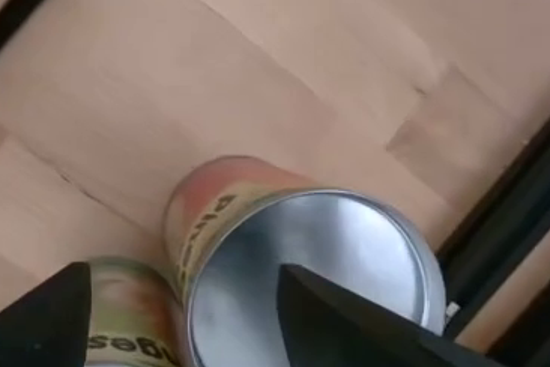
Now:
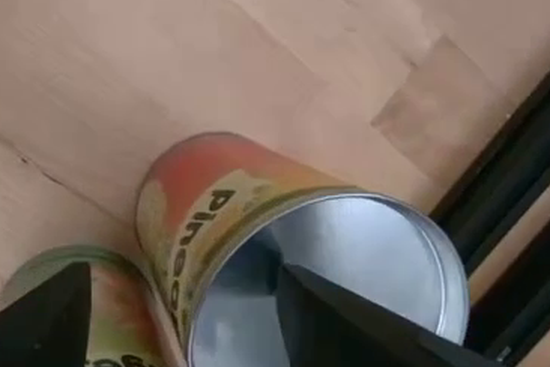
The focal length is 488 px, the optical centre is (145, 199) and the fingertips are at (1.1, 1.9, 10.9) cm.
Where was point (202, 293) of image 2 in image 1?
[201, 275]
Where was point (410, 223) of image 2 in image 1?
[388, 221]
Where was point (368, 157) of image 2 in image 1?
[384, 180]
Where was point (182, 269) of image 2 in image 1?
[188, 261]
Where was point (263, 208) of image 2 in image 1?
[254, 203]
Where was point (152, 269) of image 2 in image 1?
[171, 271]
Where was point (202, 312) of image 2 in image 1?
[200, 290]
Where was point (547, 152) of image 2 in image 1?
out of view
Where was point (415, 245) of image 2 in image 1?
[396, 244]
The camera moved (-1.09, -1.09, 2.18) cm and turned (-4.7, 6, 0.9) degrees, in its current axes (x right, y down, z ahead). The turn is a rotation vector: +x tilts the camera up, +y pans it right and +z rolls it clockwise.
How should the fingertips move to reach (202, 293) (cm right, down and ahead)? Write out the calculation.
Same point in image 1: (201, 275)
Lens distortion: small
Corrected for the turn = (201, 275) rotated by (4.7, -6, -0.9) degrees = (150, 234)
Parallax in y = 234 − 293 = -59 px
Pixels from centre = 234 − 199 = 35 px
Depth = (focal length × move down − pixels from centre × move ahead) / parallax = (488 × (-1.09) − 35 × 2.18) / (-59) = (-531.92 − 76.3) / (-59) = -608.22 / (-59) = 10.3 cm
Right of the camera = (x − centre x) × depth / focal length = (202 − 145) × 10.3 / 488 = 1.2 cm
Down from the camera = (y − centre y) × depth / focal length = (293 − 199) × 10.3 / 488 = 2.0 cm
Offset = (right, down, depth) − fingertips = (1.2, 2.0, 10.3) − (1.1, 1.9, 10.9) = (0.1, 0.1, -0.6) cm
Between the fingers? yes
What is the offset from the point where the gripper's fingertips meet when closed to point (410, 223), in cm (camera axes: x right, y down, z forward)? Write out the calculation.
Same point in image 1: (388, 221)
Lens distortion: small
Corrected for the turn = (388, 221) rotated by (4.7, -6, -0.9) degrees = (327, 178)
Parallax in x = 327 − 410 = -83 px
Pixels from centre = 327 − 145 = 182 px
Depth = (focal length × move right − pixels from centre × move ahead) / parallax = (488 × (-1.09) − 182 × 2.18) / (-83) = (-531.92 − 396.76) / (-83) = -928.68 / (-83) = 11.2 cm
Right of the camera = (x − centre x) × depth / focal length = (410 − 145) × 11.2 / 488 = 6.1 cm
Down from the camera = (y − centre y) × depth / focal length = (223 − 199) × 11.2 / 488 = 0.6 cm
Offset = (right, down, depth) − fingertips = (6.1, 0.6, 11.2) − (1.1, 1.9, 10.9) = (5.0, -1.3, 0.3) cm
Between the fingers? no
